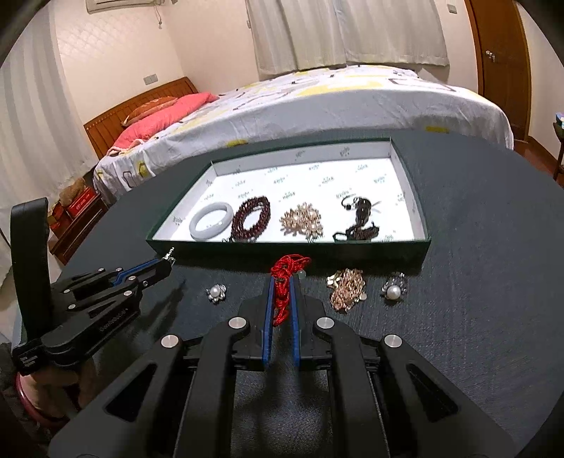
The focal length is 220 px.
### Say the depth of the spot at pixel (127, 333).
~19 centimetres

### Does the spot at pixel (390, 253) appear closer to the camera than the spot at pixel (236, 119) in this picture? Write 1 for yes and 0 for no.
1

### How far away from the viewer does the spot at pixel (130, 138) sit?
~107 centimetres

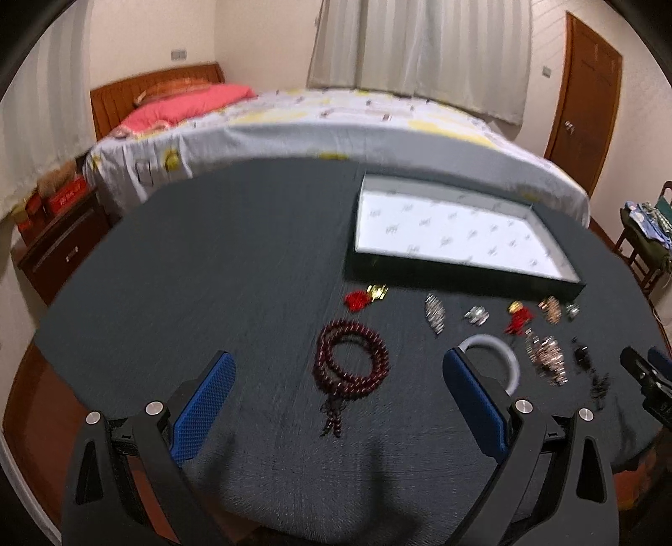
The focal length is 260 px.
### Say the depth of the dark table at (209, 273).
~27 centimetres

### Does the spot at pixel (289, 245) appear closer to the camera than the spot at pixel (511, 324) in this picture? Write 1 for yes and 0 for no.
0

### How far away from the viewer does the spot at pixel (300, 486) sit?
~13 centimetres

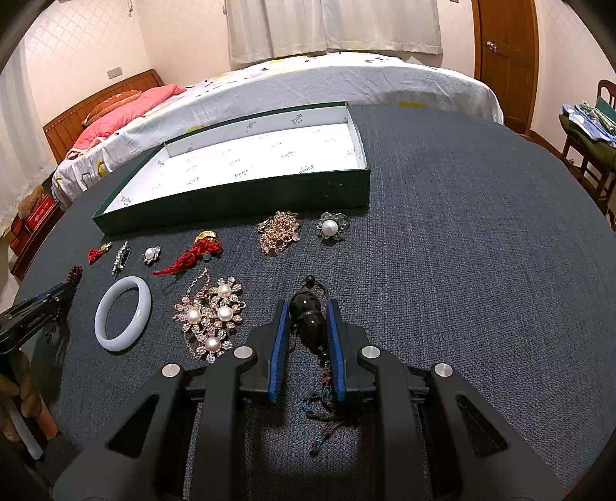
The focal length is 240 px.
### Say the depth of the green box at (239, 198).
~18 centimetres

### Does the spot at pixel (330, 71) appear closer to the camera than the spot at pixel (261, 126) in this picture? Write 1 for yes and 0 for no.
0

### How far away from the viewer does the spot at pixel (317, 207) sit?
~19 centimetres

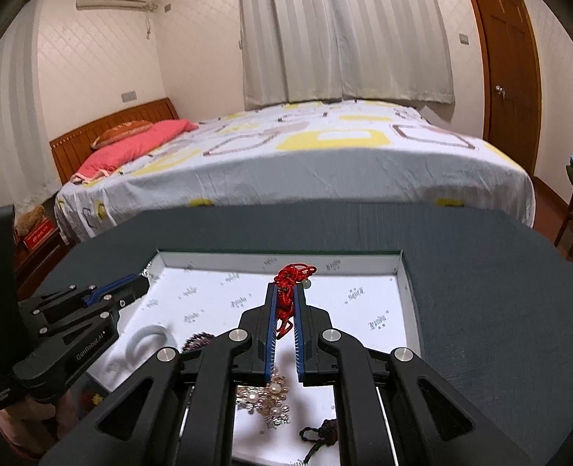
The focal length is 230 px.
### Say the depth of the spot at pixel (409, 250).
~29 centimetres

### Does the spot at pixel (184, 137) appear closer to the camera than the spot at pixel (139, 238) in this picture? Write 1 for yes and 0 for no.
0

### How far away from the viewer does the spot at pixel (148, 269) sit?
~28 centimetres

